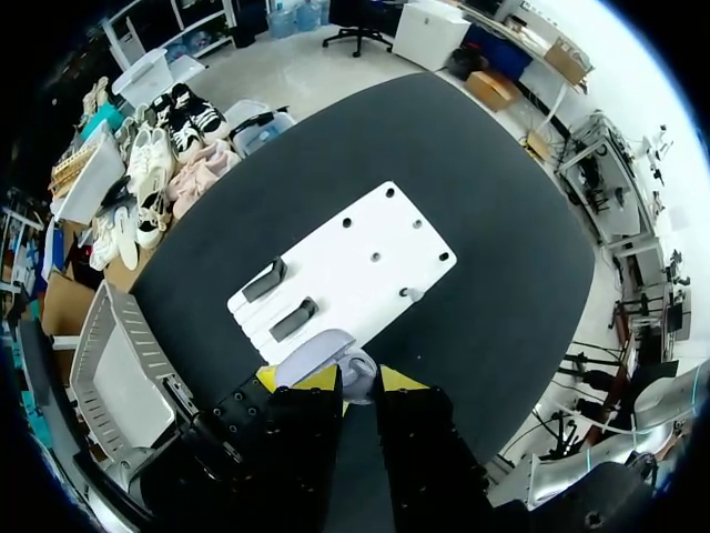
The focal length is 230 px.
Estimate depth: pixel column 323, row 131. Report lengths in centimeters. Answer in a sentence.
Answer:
Looking through the camera, pixel column 323, row 131 is about 34.5 cm away.
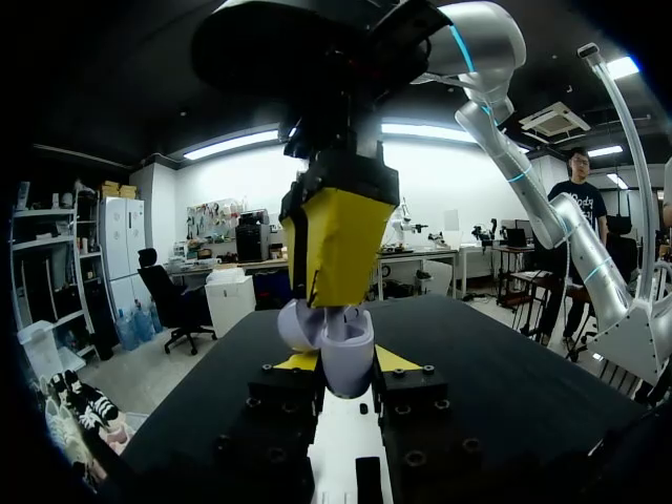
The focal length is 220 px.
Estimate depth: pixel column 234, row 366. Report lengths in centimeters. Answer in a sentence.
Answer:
Looking through the camera, pixel column 234, row 366 is about 35.5 cm away.
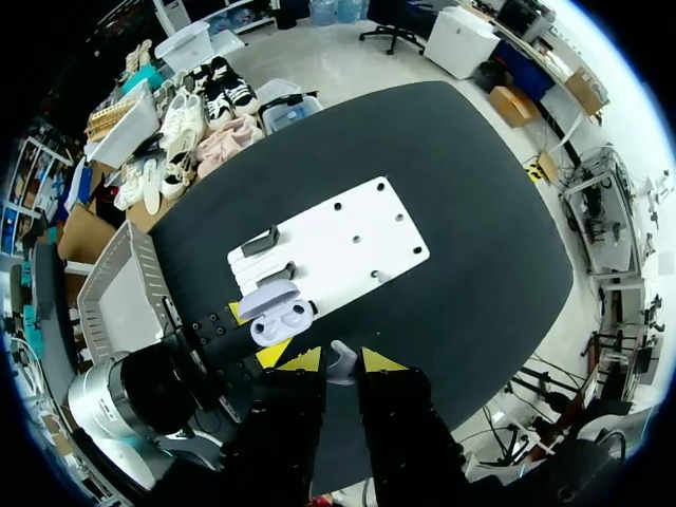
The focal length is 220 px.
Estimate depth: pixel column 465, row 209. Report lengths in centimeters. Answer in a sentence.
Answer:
Looking through the camera, pixel column 465, row 209 is about 36.6 cm away.
